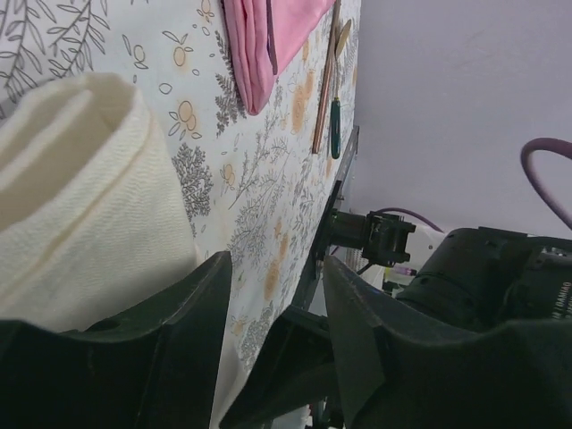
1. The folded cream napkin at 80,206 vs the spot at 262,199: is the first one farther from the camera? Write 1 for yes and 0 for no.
0
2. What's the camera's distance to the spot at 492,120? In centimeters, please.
It's roughly 68.4 centimeters from the lens.
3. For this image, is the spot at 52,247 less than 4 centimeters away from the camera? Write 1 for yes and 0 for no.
0
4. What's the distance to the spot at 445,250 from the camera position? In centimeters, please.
24.2 centimeters, roughly.
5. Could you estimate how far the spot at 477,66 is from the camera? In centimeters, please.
63.0 centimeters.
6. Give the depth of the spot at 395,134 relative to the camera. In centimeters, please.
The depth is 78.1 centimeters.
